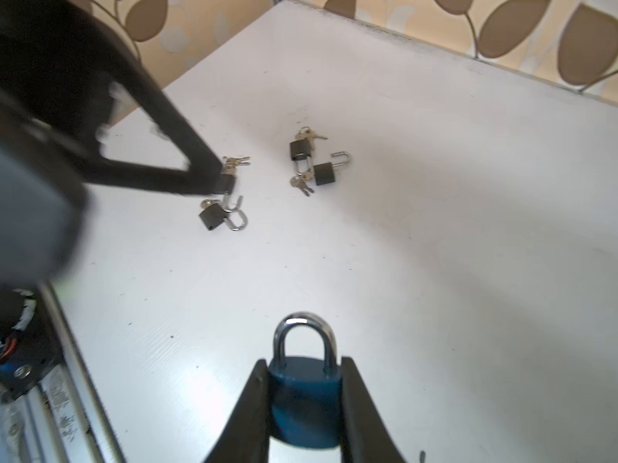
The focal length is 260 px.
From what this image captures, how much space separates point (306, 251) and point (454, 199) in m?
0.201

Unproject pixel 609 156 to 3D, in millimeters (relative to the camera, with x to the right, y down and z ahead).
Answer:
(383, -90, 332)

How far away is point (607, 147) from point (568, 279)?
0.644 feet

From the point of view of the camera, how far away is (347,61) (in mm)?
493

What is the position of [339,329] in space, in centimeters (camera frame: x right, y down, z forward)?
(3.4, 10.2, 29.2)

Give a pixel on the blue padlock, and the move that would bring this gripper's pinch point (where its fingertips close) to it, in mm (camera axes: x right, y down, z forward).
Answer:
(304, 391), offset (1, -1, -13)

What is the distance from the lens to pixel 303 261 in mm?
332

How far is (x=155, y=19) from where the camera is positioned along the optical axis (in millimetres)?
530

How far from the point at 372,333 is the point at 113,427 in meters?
0.296

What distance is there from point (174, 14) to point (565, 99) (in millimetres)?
736

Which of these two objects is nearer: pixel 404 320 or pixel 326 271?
pixel 404 320

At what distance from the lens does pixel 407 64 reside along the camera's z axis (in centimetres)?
46.4

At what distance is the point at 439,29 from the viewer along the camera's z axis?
0.478m

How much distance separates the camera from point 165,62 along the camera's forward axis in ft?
1.916

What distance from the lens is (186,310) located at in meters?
0.327

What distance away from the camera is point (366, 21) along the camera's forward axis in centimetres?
56.3

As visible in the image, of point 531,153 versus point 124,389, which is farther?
point 531,153

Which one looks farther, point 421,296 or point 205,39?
point 205,39
